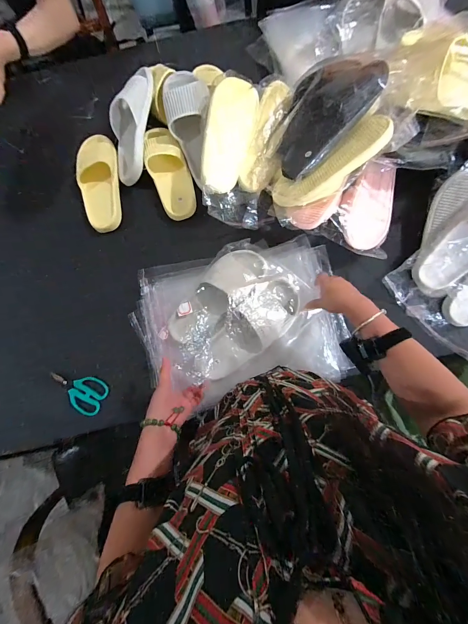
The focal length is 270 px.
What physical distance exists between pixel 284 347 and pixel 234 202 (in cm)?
36.0

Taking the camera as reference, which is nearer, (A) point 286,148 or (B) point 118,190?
(A) point 286,148

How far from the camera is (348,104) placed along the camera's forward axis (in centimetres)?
49.4

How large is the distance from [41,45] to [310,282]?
0.913m

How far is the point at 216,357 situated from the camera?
0.612 metres

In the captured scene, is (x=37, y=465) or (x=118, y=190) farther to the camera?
(x=37, y=465)

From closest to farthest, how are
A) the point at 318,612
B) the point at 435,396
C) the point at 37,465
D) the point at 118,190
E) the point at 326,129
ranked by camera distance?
the point at 318,612 < the point at 435,396 < the point at 326,129 < the point at 118,190 < the point at 37,465

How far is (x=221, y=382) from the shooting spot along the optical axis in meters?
0.625

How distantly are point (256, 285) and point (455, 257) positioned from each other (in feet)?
1.339

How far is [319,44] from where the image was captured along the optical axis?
65.9cm

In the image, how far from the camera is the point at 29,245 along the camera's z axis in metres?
0.815

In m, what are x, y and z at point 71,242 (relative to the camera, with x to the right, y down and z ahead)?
(-0.539, -0.230, 0.897)

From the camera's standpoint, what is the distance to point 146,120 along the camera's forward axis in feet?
2.161

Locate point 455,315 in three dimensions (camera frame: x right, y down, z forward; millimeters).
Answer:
(473, 7, 580)

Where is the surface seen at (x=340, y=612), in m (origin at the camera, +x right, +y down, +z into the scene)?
(0.063, 0.178, 0.161)

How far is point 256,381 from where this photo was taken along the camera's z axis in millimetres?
429

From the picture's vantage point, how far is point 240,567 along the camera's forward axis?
0.623ft

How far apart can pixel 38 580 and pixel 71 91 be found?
1340 millimetres

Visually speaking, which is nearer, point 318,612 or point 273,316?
point 318,612

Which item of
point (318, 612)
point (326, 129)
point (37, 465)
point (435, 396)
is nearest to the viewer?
point (318, 612)

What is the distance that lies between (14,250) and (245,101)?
755mm

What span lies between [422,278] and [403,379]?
11.22 inches

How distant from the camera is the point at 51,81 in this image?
2.410 ft
